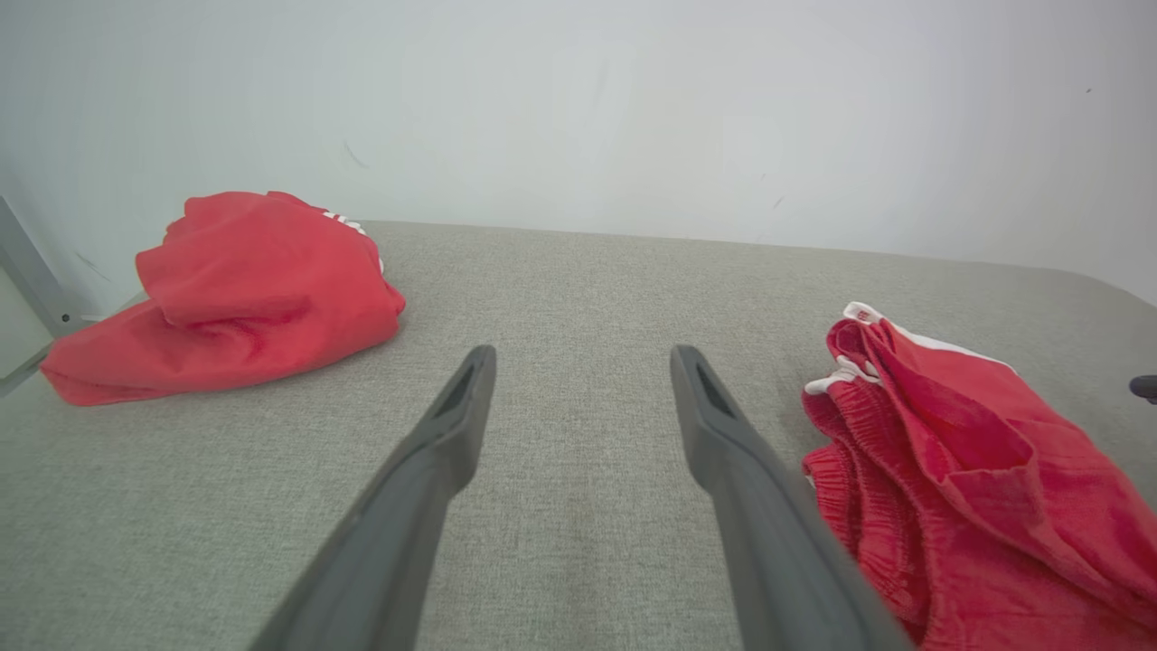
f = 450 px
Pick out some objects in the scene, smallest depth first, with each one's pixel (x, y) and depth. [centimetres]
red cloth garment: [982, 517]; 15.0 cm
red cloth garment: [242, 288]; 21.6 cm

